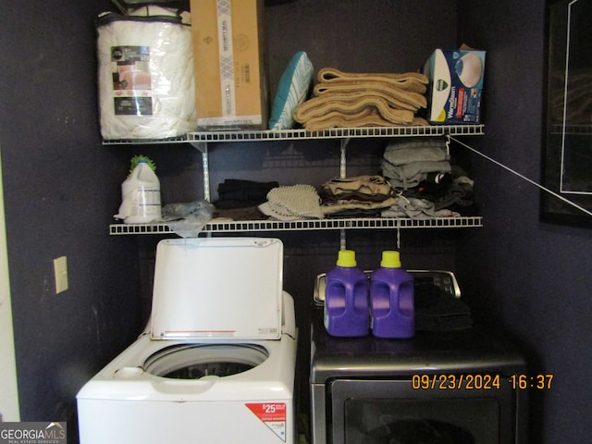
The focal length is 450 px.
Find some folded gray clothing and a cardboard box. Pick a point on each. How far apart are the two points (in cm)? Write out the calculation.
Folded gray clothing: at (412, 172), depth ≈ 195.1 cm
Cardboard box: at (454, 86), depth ≈ 181.3 cm
Gap across the image ≈ 35.8 cm
Depth gap = 195.1 - 181.3 = 13.8 cm
Straight-line distance = √(gap across the image² + depth gap²) = √(35.8² + 13.8²) = 38.4 cm
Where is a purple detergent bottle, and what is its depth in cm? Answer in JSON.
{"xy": [347, 298], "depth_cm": 167.3}
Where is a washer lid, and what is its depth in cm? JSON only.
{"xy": [217, 289], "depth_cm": 193.1}
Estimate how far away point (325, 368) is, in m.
1.482
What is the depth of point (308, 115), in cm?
186.5
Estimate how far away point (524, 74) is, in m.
1.597
